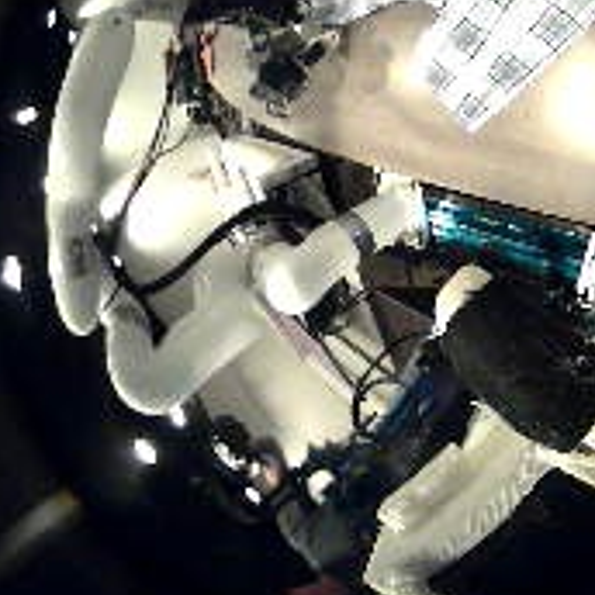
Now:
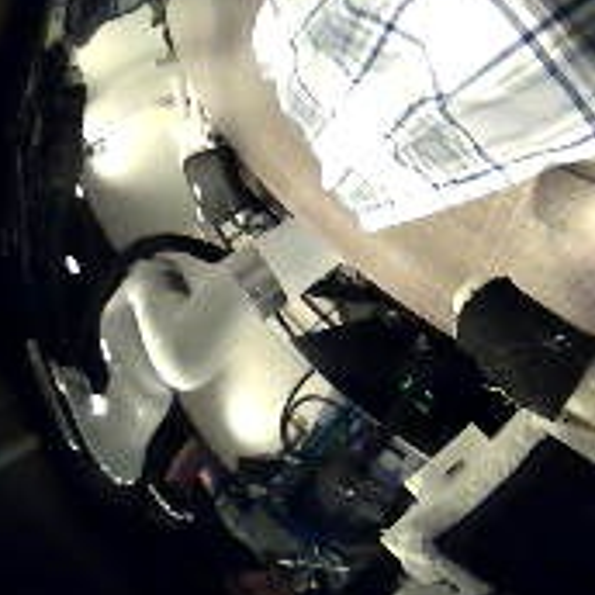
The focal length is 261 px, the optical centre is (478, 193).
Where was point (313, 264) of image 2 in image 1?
[392, 222]
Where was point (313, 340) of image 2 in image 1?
[390, 291]
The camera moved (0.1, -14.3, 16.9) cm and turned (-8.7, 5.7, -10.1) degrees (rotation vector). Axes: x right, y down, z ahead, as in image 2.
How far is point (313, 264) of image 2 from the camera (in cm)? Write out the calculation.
In image 1: (392, 222)
Lens distortion: too large to triangulate
Estimated depth ≈ 29.9 cm
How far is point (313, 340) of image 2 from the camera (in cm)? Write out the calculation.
In image 1: (390, 291)
Lens distortion: too large to triangulate
Estimated depth ≈ 32.8 cm
